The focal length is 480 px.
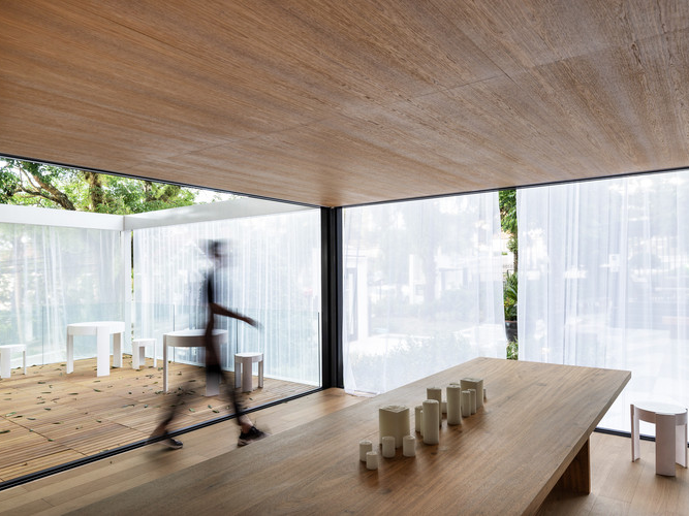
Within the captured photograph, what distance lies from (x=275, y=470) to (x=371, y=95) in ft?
5.08

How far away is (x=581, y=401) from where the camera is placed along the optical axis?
2438mm

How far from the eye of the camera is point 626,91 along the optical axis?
2.09 metres

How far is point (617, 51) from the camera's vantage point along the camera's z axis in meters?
1.69

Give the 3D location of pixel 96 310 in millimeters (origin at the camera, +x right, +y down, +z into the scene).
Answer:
(-3691, 777, 7304)

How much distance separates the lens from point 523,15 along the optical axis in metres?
1.45

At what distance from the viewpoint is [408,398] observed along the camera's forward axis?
253 cm

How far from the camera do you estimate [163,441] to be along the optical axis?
406 cm

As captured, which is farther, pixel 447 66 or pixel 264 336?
pixel 264 336

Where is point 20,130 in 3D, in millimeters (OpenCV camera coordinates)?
(-1733, -682, 2629)

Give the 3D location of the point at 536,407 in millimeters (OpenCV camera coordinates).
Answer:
(946, 735, 2364)

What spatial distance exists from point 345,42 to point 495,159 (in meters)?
2.05

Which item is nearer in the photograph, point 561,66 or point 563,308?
point 561,66

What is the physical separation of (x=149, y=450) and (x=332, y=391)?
234 centimetres

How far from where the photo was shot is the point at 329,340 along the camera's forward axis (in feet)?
19.5

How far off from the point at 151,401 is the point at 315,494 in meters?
4.36

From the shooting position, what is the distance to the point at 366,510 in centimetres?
136

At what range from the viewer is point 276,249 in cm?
608

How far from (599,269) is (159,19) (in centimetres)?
395

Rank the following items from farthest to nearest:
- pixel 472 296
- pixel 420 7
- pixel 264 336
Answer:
pixel 264 336 → pixel 472 296 → pixel 420 7

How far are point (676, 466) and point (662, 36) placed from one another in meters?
3.14

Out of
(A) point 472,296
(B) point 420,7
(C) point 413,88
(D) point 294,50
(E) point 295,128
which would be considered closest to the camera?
(B) point 420,7

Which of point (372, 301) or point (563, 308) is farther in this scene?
point (372, 301)
